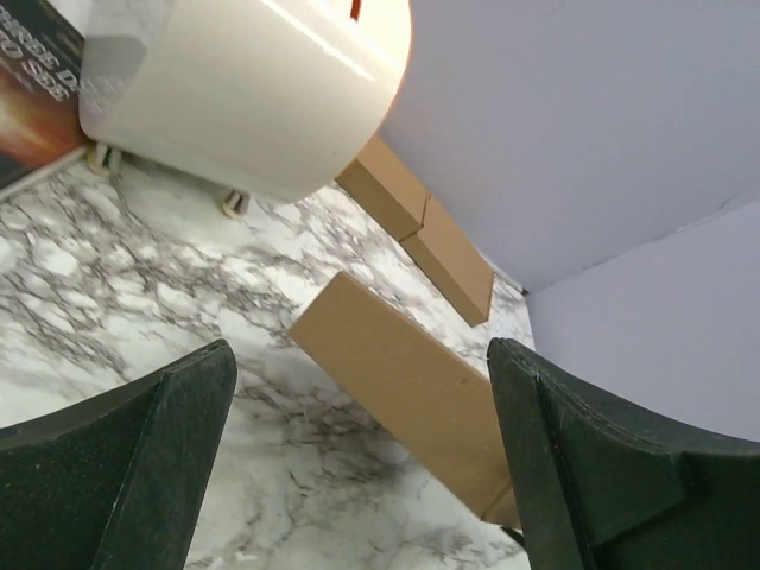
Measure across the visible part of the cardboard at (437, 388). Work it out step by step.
Physical size ≈ 6.0 cm
Endpoints: (393, 435), (463, 362)
Size in pixels = sqrt((463 - 393)^2 + (435 - 362)^2) = 101 px
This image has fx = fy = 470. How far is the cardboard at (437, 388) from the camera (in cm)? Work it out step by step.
Distance = focal length * physical size / size in pixels = 470 * 6.0 / 101 = 27.9 cm
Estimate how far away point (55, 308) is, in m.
0.329
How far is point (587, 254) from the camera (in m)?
0.956
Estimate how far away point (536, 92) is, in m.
0.649
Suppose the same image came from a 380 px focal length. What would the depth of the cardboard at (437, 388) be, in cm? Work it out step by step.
Distance = focal length * physical size / size in pixels = 380 * 6.0 / 101 = 22.6 cm
